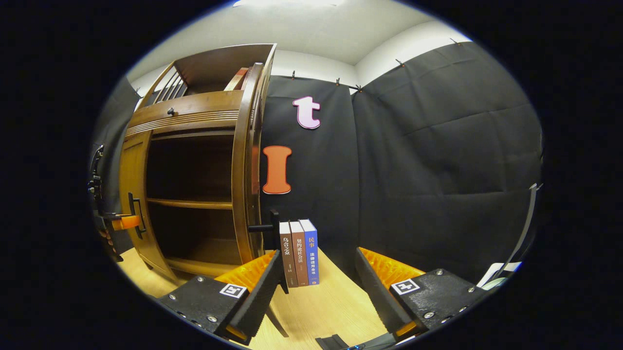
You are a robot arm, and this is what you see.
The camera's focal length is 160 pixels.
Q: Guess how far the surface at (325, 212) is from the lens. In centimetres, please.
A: 98.7 cm
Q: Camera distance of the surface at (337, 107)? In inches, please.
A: 40.9 in
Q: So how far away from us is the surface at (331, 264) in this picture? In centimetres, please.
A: 64.1 cm
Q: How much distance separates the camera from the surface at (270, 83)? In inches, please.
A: 36.8 in
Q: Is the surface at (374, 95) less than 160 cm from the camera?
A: Yep
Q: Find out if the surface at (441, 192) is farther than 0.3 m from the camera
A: Yep
